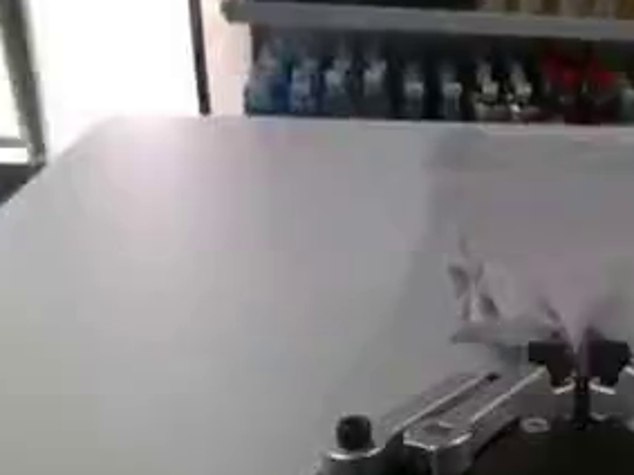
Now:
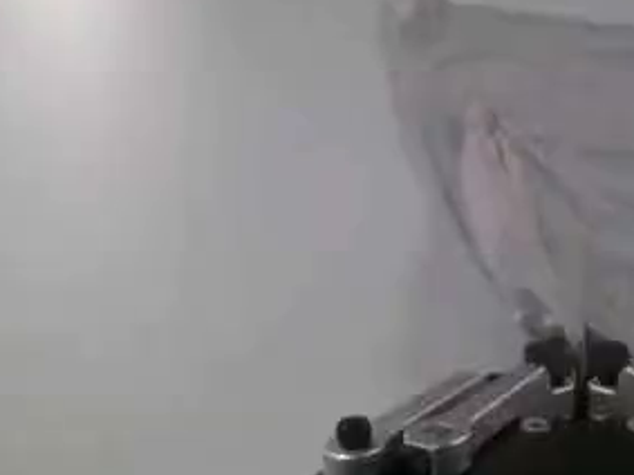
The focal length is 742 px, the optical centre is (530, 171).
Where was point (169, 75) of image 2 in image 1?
[244, 255]
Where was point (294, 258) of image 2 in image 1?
[333, 388]
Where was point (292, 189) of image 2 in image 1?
[333, 337]
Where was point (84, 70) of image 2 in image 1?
[184, 257]
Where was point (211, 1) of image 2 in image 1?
[275, 191]
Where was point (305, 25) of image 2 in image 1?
[346, 204]
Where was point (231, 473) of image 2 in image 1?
out of view
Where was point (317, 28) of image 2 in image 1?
[354, 205]
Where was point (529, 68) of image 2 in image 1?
[520, 223]
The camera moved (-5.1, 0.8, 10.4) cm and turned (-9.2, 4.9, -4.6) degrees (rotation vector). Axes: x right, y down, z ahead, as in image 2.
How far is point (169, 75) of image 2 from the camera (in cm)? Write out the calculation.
In image 1: (244, 255)
Lens distortion: small
With the camera's turn undone = (244, 255) rotated by (9.2, -4.9, 4.6) degrees = (168, 110)
Shift in y = 110 - 75 = 35 px
Pixels from centre = 110 - 171 = -61 px
Depth = (focal length × move down - pixels from centre × move ahead) / shift = (742 × 0.8 - (-61) × 10.4) / 35 = (593.6 - (-634.4)) / 35 = 1228 / 35 = 35.1 cm
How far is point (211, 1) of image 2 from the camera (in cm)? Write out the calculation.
In image 1: (275, 191)
Lens distortion: small
With the camera's turn undone = (275, 191) rotated by (9.2, -4.9, 4.6) degrees = (202, 46)
Shift in y = 46 - 1 = 45 px
Pixels from centre = 46 - 171 = -125 px
Depth = (focal length × move down - pixels from centre × move ahead) / shift = (742 × 0.8 - (-125) × 10.4) / 45 = (593.6 - (-1300)) / 45 = 1893.6 / 45 = 42.1 cm
